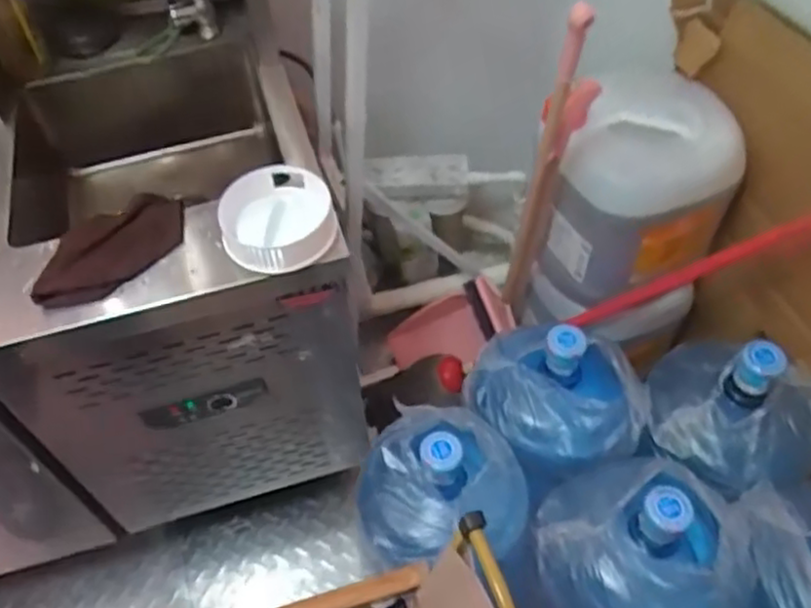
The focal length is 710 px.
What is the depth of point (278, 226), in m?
0.783
